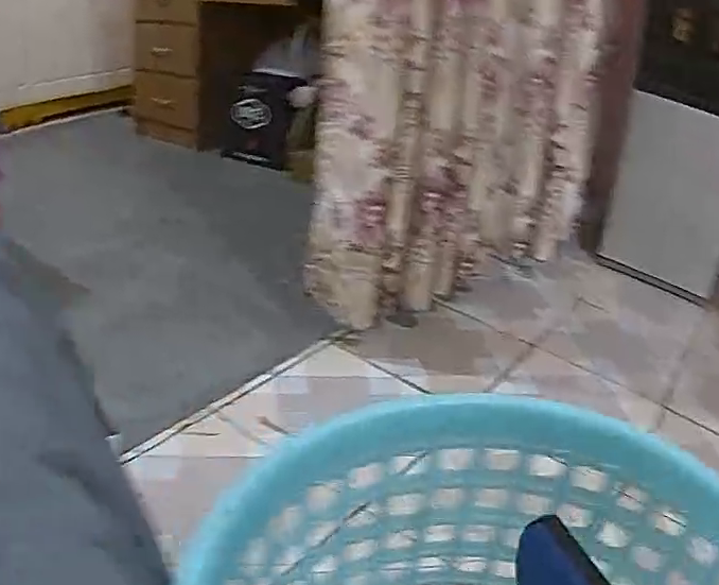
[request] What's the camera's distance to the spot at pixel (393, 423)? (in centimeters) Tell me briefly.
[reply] About 28.9 centimeters.
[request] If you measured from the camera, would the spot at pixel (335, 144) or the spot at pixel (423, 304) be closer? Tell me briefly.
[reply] The spot at pixel (335, 144) is closer to the camera.
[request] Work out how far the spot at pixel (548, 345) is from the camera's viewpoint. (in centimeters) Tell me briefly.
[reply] 135.0 centimeters, roughly.
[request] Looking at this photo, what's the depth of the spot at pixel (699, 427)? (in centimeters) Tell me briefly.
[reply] Roughly 114.3 centimeters from the viewpoint.
